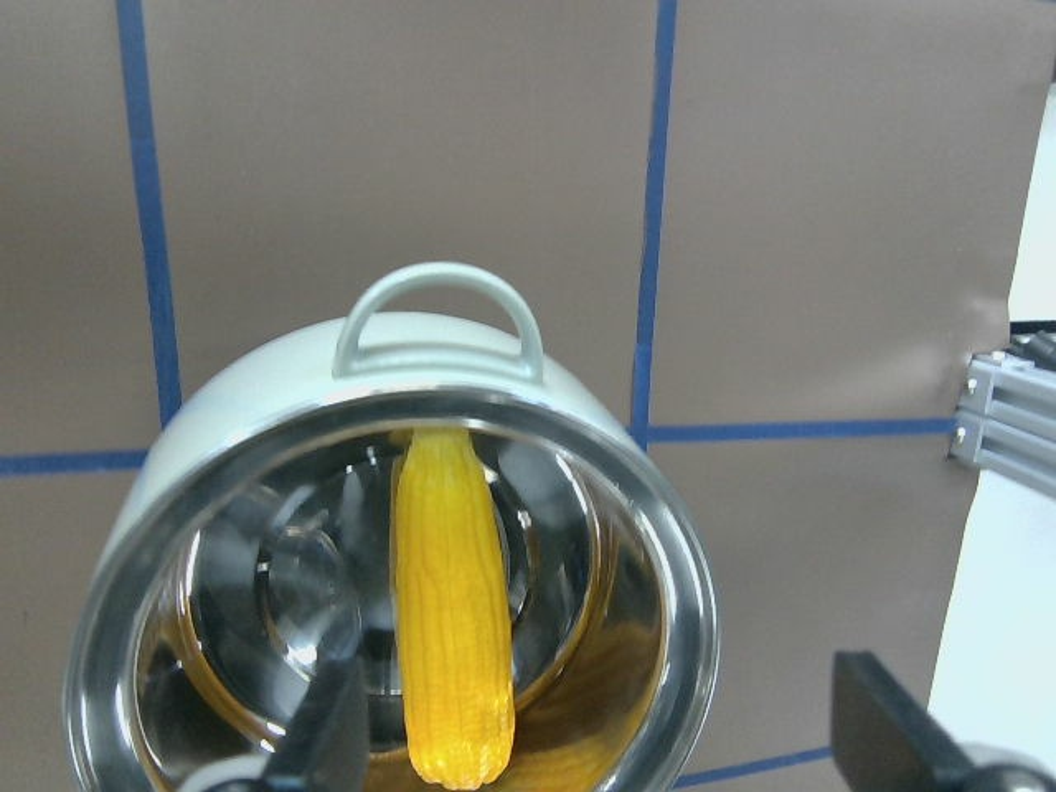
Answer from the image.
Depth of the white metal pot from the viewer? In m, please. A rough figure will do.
0.33 m.
